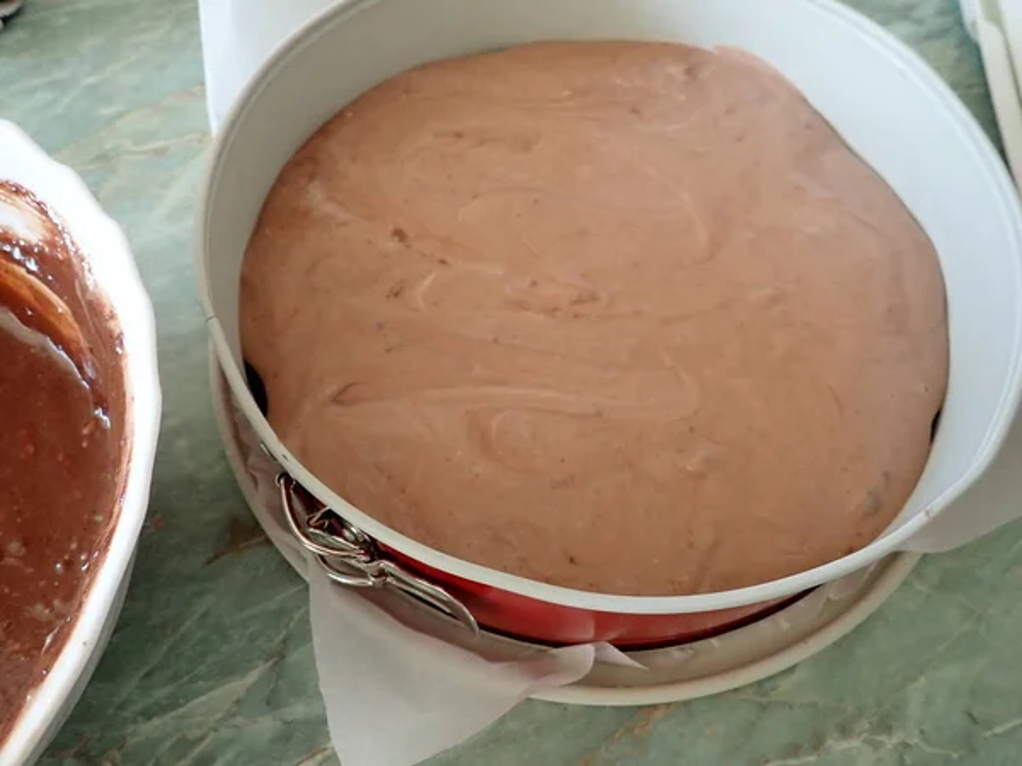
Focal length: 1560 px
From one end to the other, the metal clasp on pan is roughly 7.3 centimetres.
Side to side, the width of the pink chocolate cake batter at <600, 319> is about 23.5 centimetres.
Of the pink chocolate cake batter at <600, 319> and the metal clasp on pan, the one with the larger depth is the pink chocolate cake batter.
